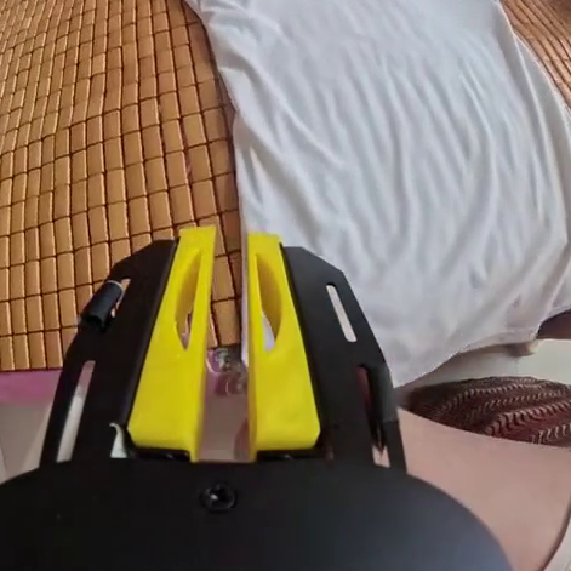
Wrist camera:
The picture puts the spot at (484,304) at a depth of 14 inches.
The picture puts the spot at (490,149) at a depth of 14 inches.
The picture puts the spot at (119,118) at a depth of 14 inches.
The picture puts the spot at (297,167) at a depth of 14 inches.
